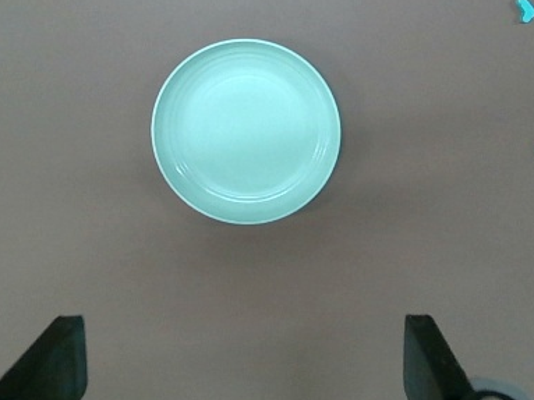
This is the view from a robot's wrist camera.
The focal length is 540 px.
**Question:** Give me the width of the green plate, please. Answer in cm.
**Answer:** About 19.6 centimetres.

